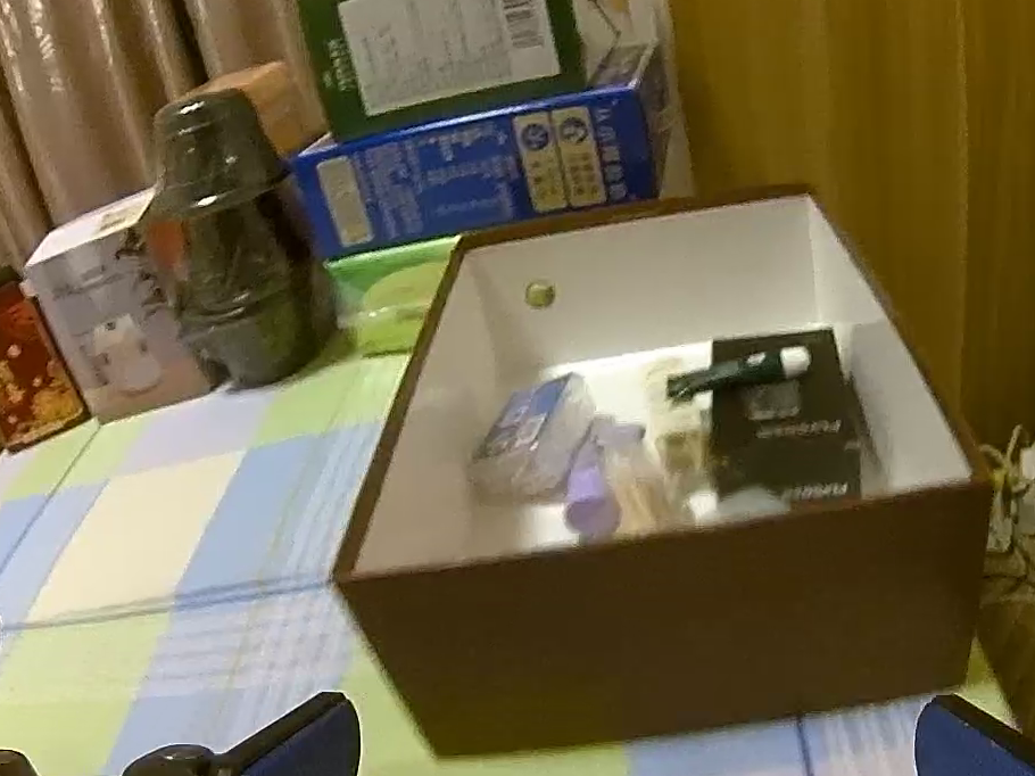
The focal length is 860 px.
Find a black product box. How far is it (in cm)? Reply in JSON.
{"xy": [788, 436], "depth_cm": 43.9}
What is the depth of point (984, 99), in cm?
76.1
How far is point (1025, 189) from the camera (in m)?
0.826
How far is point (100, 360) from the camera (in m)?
0.656
